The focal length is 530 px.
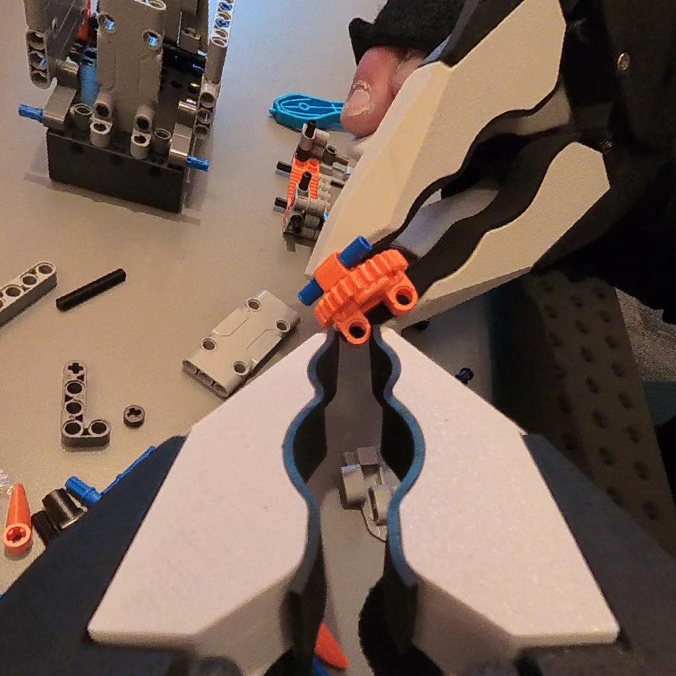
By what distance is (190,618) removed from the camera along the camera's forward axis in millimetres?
62

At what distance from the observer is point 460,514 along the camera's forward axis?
7.6cm

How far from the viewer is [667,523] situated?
9.42 inches

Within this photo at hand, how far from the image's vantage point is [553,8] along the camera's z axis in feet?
0.50

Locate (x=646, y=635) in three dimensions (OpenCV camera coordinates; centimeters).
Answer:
(3.7, 3.6, 5.8)

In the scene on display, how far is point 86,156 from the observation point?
0.808 feet

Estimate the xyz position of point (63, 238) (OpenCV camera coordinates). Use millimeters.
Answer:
(-118, -40, 239)

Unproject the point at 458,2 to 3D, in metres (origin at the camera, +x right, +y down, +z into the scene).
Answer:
(0.037, -0.098, 0.167)

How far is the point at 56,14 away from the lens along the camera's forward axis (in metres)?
0.23

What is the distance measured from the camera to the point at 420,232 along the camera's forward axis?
19.8 centimetres

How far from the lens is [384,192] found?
5.70 inches

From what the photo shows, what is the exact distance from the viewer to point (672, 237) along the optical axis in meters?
0.35
